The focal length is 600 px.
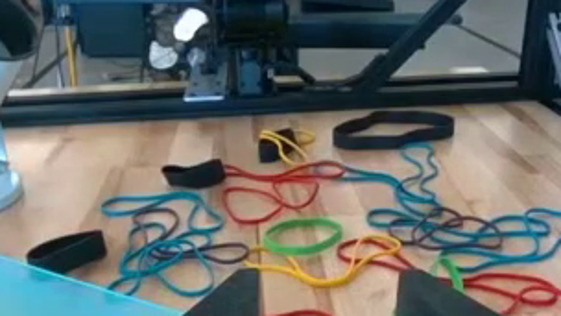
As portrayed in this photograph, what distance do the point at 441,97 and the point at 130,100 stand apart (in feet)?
1.353

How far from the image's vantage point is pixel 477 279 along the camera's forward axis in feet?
1.494

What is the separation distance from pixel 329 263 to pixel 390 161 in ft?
0.664

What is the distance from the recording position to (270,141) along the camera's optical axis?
0.677 meters

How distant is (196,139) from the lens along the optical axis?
2.302 feet

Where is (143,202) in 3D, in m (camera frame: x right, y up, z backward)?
(-0.133, -0.043, -0.577)

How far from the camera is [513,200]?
0.563 metres

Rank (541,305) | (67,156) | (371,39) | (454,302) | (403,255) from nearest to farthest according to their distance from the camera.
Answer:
(454,302)
(541,305)
(403,255)
(67,156)
(371,39)

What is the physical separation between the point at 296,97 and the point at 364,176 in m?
0.209

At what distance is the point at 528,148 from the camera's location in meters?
0.660

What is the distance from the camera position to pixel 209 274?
46.8 cm

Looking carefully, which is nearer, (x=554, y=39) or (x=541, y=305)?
(x=541, y=305)

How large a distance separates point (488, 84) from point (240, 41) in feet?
1.129

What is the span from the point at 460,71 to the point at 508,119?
0.125 m

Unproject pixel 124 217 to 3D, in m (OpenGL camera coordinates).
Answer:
(-0.145, -0.055, -0.552)

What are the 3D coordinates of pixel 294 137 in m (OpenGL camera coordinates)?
(0.016, 0.023, -0.710)

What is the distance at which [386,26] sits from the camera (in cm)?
81.7

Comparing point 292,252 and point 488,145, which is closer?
point 292,252

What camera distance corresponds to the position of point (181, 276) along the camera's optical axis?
1.526 feet

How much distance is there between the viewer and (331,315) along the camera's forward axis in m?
0.419

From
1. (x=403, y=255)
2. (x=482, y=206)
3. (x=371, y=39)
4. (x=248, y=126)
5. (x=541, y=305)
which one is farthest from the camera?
(x=371, y=39)

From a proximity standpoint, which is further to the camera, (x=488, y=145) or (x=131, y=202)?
(x=488, y=145)
